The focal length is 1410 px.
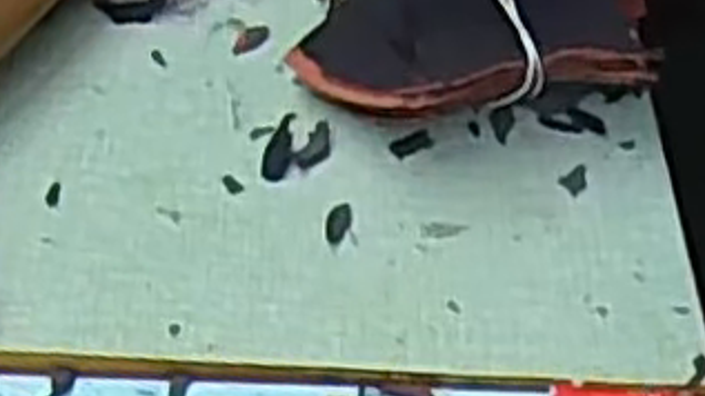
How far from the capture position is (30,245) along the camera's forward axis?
51.0 cm

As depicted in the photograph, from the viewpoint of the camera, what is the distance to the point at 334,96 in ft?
1.82

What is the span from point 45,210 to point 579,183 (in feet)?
0.68

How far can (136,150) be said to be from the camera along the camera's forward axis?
1.780ft

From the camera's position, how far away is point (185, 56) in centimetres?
57.1

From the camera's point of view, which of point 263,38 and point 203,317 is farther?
point 263,38

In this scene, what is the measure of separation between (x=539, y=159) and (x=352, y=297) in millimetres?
107

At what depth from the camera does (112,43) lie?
0.57 m

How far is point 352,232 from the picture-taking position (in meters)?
0.53

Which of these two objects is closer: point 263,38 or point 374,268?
point 374,268

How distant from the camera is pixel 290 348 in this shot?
1.644ft

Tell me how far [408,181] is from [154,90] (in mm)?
107

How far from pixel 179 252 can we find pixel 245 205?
3.3cm

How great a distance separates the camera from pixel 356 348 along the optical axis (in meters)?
0.50

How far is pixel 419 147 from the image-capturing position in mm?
566

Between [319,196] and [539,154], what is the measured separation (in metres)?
0.10

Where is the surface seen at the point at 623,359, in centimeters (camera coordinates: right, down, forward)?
(9.7, 5.8, 52.2)

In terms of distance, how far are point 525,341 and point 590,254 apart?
1.90 inches

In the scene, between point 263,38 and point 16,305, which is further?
point 263,38

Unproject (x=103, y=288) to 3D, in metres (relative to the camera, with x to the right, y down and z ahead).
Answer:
(-0.090, 0.033, 0.505)

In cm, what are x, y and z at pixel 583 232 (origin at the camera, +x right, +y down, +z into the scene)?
(8.8, 1.3, 55.3)
